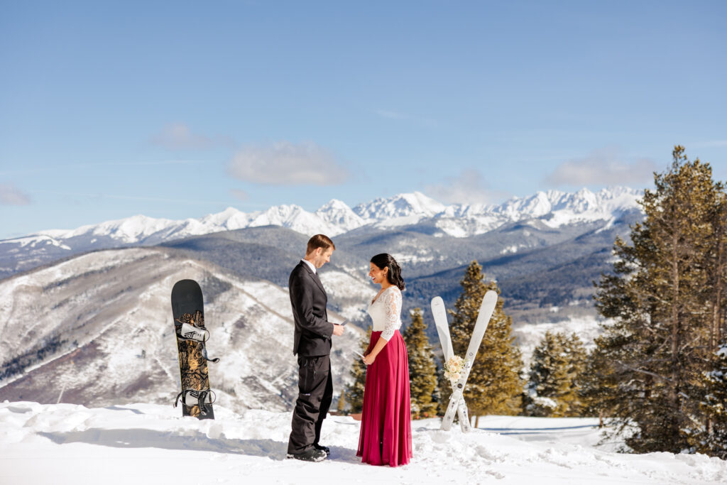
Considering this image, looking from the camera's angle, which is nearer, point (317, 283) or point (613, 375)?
point (317, 283)

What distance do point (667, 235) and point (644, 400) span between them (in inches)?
224

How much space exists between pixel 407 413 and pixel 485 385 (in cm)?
1937

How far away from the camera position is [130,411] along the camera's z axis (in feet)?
30.7

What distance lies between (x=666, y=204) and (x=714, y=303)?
461cm

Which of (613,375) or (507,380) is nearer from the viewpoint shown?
(613,375)

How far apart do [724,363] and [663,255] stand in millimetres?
5899

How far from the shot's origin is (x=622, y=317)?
57.3 feet

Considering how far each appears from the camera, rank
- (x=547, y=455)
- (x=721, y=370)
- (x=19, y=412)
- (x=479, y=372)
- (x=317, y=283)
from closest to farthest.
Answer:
(x=317, y=283)
(x=547, y=455)
(x=19, y=412)
(x=721, y=370)
(x=479, y=372)

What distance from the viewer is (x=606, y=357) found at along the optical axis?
59.3 ft

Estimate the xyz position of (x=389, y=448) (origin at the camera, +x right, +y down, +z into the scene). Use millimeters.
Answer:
(341, 2710, 6332)

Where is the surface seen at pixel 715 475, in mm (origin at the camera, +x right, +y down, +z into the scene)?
(5041, 3330, 6879)

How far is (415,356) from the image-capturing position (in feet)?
100

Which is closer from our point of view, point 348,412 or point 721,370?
point 721,370

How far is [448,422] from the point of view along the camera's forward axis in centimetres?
905

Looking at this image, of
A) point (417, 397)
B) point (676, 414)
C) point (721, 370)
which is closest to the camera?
point (721, 370)

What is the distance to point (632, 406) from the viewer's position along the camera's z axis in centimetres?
1675

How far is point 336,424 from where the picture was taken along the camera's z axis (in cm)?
905

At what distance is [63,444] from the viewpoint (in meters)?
6.93

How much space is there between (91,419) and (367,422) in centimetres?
514

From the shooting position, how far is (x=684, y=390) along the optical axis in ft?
48.5

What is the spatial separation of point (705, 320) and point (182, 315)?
619 inches

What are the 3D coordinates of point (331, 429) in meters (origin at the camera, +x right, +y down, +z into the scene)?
(-0.57, 3.36, 8.66)
